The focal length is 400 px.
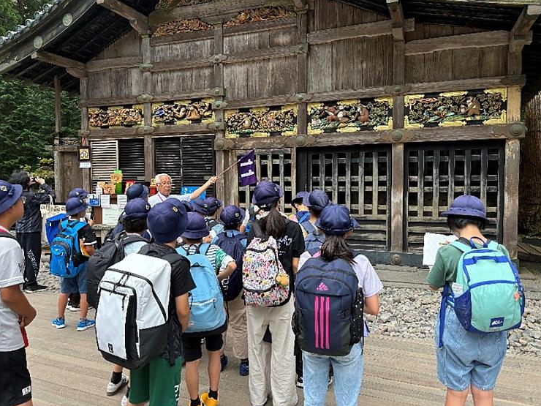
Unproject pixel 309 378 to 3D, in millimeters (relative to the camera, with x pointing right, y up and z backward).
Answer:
(266, -1192, -2715)

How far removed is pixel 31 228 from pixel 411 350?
6.64 m

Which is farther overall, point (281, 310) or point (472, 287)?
point (281, 310)

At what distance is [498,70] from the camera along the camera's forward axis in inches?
294

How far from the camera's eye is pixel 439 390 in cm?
371

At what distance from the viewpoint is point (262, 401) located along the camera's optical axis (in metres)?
3.42

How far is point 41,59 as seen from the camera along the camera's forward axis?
31.9ft

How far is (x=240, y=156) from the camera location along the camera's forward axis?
9.58 m

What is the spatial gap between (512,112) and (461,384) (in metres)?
6.41

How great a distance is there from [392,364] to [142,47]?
31.2 feet

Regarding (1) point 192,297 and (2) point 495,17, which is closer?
(1) point 192,297

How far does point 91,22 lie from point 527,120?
14.6 meters

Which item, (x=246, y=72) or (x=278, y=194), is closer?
(x=278, y=194)

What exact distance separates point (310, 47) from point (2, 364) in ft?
26.7

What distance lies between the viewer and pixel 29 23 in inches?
364

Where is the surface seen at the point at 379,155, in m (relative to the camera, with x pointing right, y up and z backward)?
(2.36, 1.02, -8.61)

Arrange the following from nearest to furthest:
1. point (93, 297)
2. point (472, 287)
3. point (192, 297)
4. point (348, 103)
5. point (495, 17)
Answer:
point (472, 287), point (192, 297), point (93, 297), point (495, 17), point (348, 103)

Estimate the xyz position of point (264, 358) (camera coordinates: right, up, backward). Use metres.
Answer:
(-0.05, -1.35, -3.45)

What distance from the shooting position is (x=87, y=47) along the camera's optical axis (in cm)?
1051

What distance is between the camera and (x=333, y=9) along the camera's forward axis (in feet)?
28.3

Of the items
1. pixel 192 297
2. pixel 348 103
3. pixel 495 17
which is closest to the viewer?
pixel 192 297

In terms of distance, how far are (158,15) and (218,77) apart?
2.39 m

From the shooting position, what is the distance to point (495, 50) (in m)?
7.46
